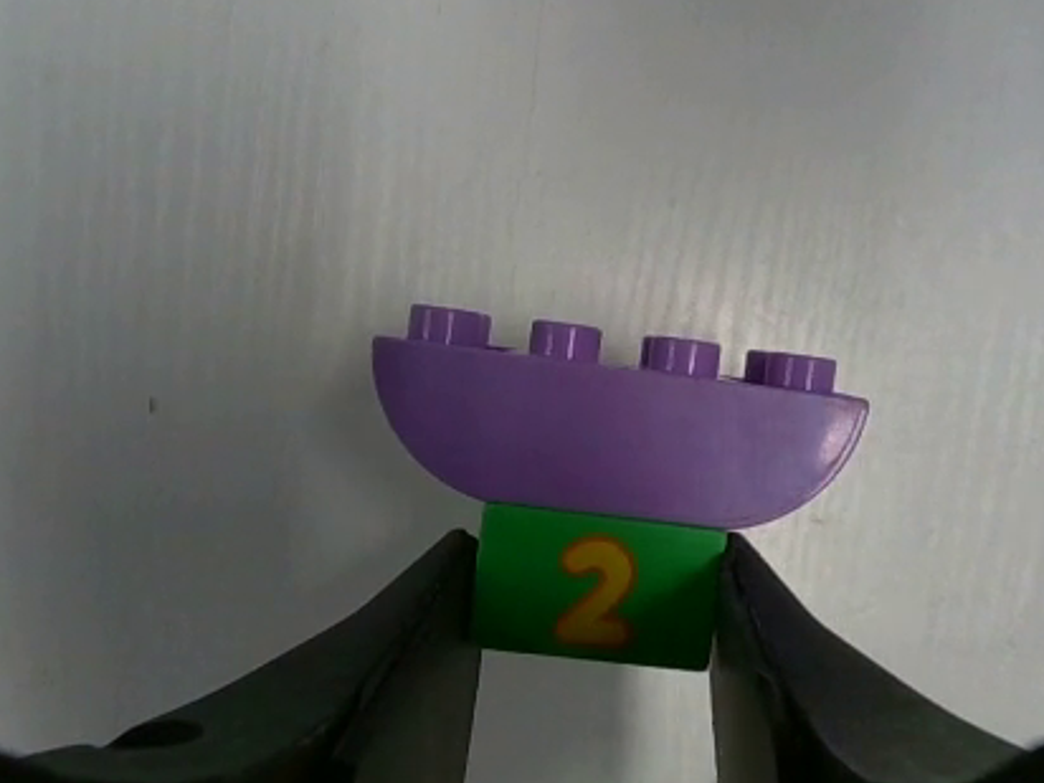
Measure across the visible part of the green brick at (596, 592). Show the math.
True size ≈ 1.8 cm
Edges: (590, 657), (605, 518)
Size in pixels = √((605 - 590)² + (657 - 518)²) = 140 px
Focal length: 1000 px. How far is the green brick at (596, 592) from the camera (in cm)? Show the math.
Depth = focal length · true size / size in pixels = 1000 · 1.8 / 140 = 12.9 cm
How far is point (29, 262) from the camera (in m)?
0.161
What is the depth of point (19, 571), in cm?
16.5
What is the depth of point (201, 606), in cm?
16.9
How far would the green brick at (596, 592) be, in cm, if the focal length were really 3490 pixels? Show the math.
Depth = focal length · true size / size in pixels = 3490 · 1.8 / 140 = 44.9 cm
